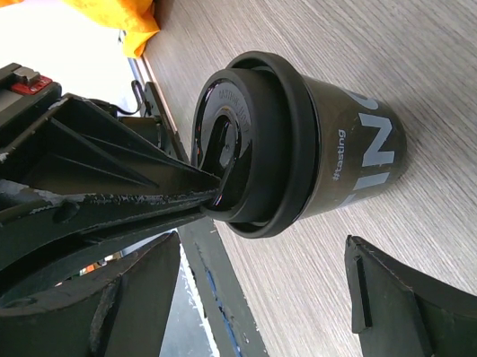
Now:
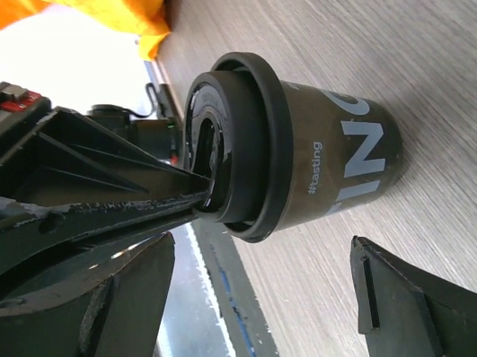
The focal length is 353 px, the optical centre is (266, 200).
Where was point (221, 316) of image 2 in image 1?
[205, 316]
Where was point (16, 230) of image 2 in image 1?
moved
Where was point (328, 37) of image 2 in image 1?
[330, 41]
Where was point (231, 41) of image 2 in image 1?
[227, 42]
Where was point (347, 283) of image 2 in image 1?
[342, 279]
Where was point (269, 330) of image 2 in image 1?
[257, 328]
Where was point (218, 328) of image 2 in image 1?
[202, 329]
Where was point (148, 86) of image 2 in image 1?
[134, 83]
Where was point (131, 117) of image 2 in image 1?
[118, 113]
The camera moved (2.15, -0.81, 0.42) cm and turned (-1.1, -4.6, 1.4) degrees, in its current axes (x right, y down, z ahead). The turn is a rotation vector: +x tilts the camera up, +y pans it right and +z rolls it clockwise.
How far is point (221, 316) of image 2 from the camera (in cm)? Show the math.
Match in image 1: (205, 316)
Lens distortion: small
With the camera's turn undone = (205, 316) rotated by (1.1, 4.6, -1.4) degrees = (237, 308)
Disparity in x = 237 - 221 = 16 px
Pixels from centre = 237 - 266 = -29 px
Depth = (focal length * move right - pixels from centre * move ahead) / disparity = (353 * 2.15 - (-29) * 0.42) / 16 = (758.95 - (-12.18)) / 16 = 771.13 / 16 = 48.2 cm
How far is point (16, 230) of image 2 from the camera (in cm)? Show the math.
Match in image 1: it moved, so can't triangulate
Depth by eye: about 11.1 cm
